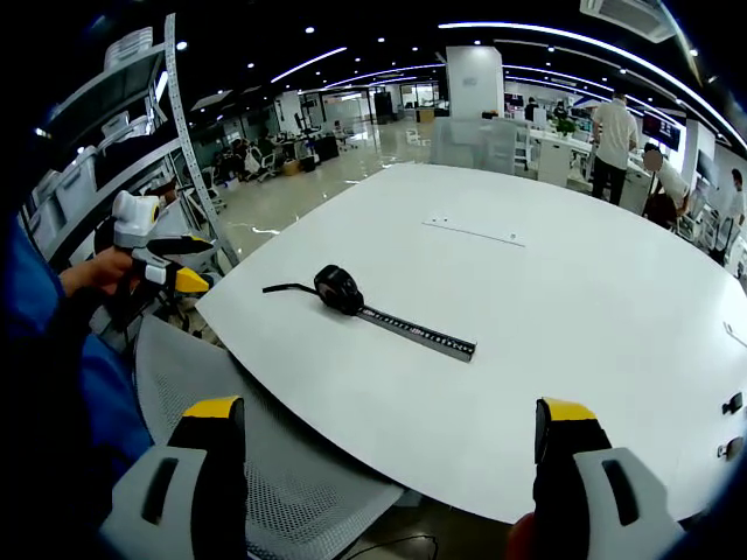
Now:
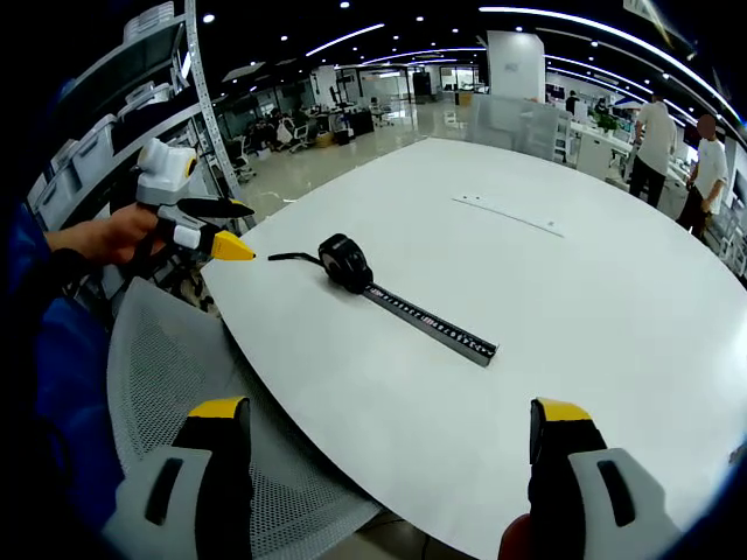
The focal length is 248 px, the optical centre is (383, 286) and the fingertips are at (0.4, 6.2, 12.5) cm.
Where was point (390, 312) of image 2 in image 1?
[382, 327]
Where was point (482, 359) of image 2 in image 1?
[465, 356]
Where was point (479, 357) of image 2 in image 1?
[462, 355]
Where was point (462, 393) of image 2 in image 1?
[453, 386]
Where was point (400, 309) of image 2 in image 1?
[391, 324]
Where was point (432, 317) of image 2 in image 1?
[419, 328]
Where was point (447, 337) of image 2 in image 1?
[434, 343]
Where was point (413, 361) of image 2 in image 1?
[408, 365]
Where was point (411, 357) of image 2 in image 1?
[405, 362]
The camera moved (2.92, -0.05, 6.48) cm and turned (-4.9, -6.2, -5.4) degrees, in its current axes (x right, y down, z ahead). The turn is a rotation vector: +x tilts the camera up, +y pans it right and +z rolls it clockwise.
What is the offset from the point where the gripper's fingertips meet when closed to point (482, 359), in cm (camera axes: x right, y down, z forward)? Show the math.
Match in image 1: (465, 356)
Lens distortion: too large to triangulate
Depth by eye: about 28.5 cm
Right of the camera: about 12.5 cm
Down from the camera: about 9.3 cm
Offset = (right, down, depth) - fingertips = (12.5, 9.3, 28.5) - (0.4, 6.2, 12.5) = (12.1, 3.1, 16.0) cm
Between the fingers? no
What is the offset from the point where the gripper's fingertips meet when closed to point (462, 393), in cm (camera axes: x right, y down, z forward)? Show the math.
Match in image 1: (453, 386)
Lens distortion: small
Without the rotation = (453, 386) rotated by (4.9, 6.2, 5.4) degrees = (471, 372)
Parallax in y = 372 - 393 = -21 px
Pixels from centre = 372 - 286 = 86 px
Depth = (focal length * move down - pixels from centre * move ahead) / parallax = (248 * (-0.05) - 86 * 6.48) / (-21) = (-12.4 - 557.28) / (-21) = -569.68 / (-21) = 27.1 cm
Right of the camera: about 9.6 cm
Down from the camera: about 13.1 cm
Offset = (right, down, depth) - fingertips = (9.6, 13.1, 27.1) - (0.4, 6.2, 12.5) = (9.2, 6.9, 14.6) cm
Between the fingers? no
